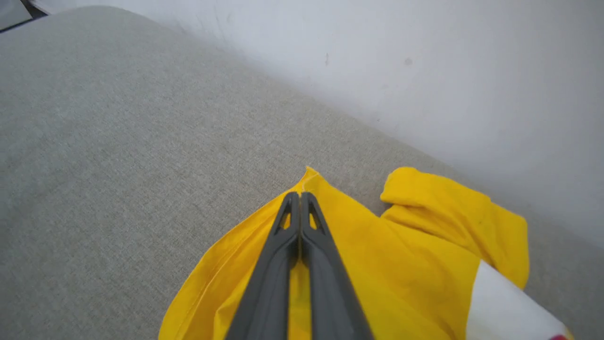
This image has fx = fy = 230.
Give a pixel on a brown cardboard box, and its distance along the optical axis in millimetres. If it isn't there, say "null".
null
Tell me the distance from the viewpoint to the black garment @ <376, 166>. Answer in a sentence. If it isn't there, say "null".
null
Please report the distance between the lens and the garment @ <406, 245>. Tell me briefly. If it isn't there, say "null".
Somewhere near 156 millimeters.
